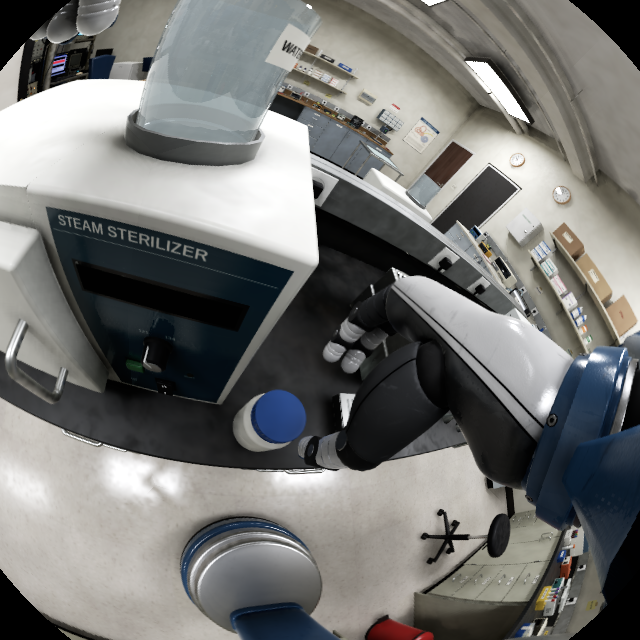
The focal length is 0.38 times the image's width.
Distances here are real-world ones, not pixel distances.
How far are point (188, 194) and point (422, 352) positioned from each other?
0.128 metres

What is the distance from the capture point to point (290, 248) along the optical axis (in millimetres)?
107

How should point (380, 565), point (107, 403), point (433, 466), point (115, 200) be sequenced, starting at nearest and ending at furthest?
1. point (115, 200)
2. point (107, 403)
3. point (380, 565)
4. point (433, 466)

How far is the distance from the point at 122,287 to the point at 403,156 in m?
5.961

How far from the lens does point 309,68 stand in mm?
2763

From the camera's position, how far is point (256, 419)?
0.237 meters

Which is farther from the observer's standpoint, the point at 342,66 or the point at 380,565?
the point at 342,66

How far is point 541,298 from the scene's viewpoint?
2.145 metres

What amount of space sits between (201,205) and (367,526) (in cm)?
166.8

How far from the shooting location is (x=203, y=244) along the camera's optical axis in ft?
0.313

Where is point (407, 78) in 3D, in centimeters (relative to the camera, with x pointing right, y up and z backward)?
(170.0, 469.1, -285.0)

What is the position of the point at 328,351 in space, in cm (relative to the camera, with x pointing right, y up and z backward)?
(0.9, -3.3, -25.5)

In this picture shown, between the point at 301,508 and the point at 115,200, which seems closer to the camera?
the point at 115,200

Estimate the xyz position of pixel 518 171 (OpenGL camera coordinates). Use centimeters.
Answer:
(316.1, 236.5, -245.1)

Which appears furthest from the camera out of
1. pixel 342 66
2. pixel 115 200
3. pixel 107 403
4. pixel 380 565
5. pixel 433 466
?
pixel 342 66

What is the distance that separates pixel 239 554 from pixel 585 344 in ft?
10.341

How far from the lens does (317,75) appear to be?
2756 mm

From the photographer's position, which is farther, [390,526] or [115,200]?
[390,526]

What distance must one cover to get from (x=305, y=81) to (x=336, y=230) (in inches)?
190.39

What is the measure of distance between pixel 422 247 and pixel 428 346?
0.666m

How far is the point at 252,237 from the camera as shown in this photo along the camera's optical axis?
99mm

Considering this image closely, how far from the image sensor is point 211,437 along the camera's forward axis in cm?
29.2

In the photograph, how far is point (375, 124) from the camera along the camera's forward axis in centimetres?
379.7
